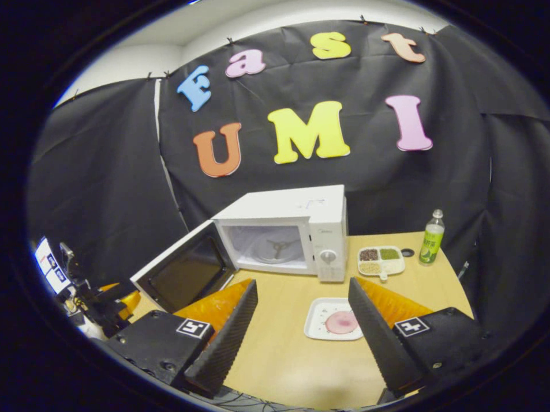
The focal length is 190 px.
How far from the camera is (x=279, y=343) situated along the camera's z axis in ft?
1.050

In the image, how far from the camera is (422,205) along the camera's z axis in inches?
24.57

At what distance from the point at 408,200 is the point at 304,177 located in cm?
48.9

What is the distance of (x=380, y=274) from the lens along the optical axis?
0.442 metres

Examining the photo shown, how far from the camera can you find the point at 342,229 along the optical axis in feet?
1.331

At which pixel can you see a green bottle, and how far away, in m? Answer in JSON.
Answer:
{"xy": [431, 245], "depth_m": 0.369}

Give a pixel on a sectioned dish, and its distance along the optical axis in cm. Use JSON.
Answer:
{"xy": [381, 259], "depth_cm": 50.7}

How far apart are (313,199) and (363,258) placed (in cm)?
28.2

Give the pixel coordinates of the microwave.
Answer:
[294, 229]

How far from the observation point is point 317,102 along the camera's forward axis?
2.183 ft

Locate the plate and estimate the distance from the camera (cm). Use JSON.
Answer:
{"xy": [323, 329], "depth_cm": 33.0}

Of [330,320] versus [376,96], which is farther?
[376,96]

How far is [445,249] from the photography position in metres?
0.629

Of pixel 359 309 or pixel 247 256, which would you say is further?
pixel 247 256

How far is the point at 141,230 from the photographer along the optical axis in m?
0.889

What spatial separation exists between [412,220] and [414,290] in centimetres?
45.5

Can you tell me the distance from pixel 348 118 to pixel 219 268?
827 mm

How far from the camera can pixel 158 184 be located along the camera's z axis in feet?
2.915

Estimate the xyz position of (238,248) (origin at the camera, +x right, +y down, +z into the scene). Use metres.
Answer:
(-0.138, 0.176, 0.649)

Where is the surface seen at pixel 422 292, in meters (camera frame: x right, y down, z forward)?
(0.385, 0.265, 0.320)

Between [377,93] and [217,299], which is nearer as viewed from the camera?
[217,299]
